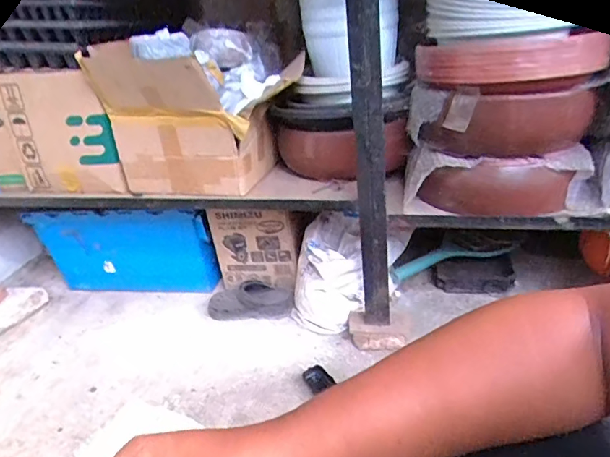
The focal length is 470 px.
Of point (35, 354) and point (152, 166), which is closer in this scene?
point (152, 166)

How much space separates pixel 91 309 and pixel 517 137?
4.118 feet

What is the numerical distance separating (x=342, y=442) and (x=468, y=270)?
102.7 centimetres

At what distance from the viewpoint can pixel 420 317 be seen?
1156mm

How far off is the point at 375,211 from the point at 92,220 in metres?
0.849

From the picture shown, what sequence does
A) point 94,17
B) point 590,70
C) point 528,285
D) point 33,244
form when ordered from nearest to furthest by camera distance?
point 590,70
point 94,17
point 528,285
point 33,244

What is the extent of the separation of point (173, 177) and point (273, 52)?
0.510 metres

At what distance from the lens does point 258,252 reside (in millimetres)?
1290

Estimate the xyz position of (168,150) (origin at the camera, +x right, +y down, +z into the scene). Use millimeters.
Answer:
(-311, -177, 1076)

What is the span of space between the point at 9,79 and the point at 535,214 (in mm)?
1205

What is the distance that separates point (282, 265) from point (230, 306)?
7.07 inches

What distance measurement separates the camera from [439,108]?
2.871 ft

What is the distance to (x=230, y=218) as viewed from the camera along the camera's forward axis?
125.5 cm

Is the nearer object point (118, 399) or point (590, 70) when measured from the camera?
point (590, 70)

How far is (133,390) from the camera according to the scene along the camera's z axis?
3.583ft

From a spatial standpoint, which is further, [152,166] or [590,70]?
[152,166]

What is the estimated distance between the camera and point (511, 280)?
119.1 cm

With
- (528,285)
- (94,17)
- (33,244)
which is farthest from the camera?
(33,244)

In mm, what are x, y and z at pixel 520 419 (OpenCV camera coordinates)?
(145, 129, 318)

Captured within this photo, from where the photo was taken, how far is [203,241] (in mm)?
1330

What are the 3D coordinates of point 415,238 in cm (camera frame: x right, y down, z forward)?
(28.1, 2.5, 119.5)

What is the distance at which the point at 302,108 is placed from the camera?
3.428 feet

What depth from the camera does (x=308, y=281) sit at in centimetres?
114.2
